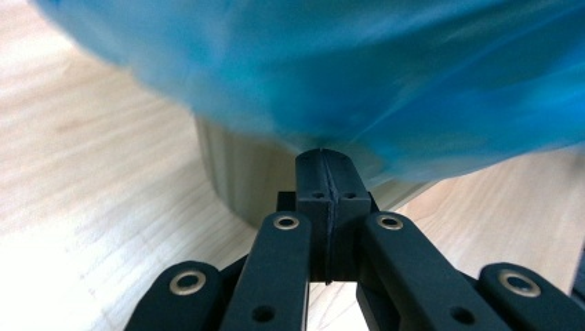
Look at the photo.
Query: The point at 203,236 is how far from the camera? In inches, please.
Result: 7.8 inches
Query: Which object, the point at 22,236 or the point at 378,291, has more distance to the camera?
Result: the point at 22,236
Query: Does the point at 473,217 appear closer to the camera than the point at 82,224 in this picture? Yes or no?
Result: no
Query: Looking from the camera, how much further away is the point at 94,239 than the point at 513,313? In inches, please.
Result: 5.2 inches
